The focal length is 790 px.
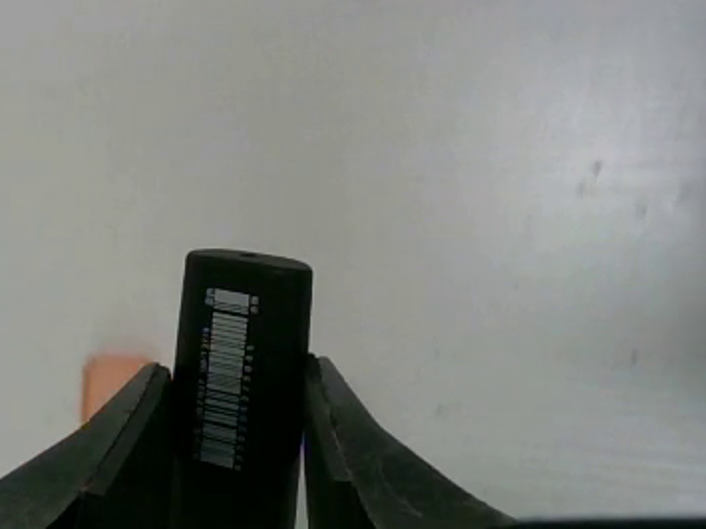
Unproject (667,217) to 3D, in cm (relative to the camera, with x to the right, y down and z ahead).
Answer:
(9.3, -1.4, 24.5)

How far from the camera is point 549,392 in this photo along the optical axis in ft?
0.810

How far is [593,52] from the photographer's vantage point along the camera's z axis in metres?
0.254

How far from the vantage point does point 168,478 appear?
123 mm

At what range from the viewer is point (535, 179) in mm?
254

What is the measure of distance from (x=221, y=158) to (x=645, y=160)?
0.138 meters

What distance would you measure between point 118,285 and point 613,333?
0.169 meters

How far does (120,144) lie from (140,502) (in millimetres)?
214

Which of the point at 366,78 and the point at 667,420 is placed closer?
the point at 667,420

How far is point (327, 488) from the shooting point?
0.089m

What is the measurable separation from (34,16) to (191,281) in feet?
0.707

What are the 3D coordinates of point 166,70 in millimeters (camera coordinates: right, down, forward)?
(-69, -72, 287)

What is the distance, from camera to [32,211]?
0.964 feet

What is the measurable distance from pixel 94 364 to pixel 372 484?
214mm

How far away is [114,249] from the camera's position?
28.5 centimetres

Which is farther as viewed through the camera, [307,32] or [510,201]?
[307,32]

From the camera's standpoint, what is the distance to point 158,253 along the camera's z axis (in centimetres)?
28.0

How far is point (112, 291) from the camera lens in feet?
0.929

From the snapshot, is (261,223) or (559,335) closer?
(559,335)

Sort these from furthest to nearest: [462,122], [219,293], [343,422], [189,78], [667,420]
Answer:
[189,78] → [462,122] → [667,420] → [219,293] → [343,422]

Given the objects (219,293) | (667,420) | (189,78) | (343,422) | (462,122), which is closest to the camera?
(343,422)

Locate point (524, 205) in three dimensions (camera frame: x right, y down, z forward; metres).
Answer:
(0.053, -0.018, 0.254)

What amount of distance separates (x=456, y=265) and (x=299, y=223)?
0.055 meters
